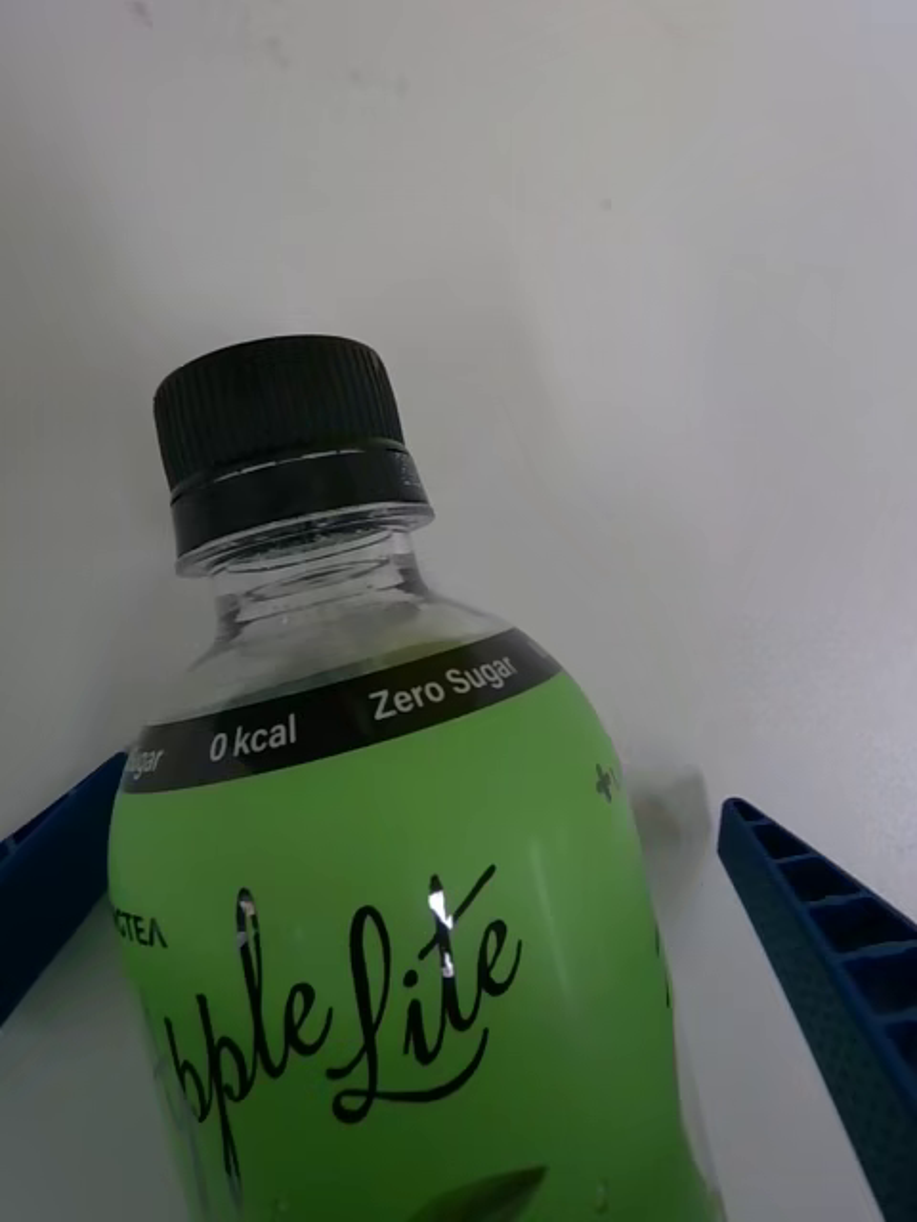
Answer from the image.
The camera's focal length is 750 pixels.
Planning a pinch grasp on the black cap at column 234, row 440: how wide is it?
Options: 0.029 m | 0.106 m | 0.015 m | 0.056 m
0.029 m
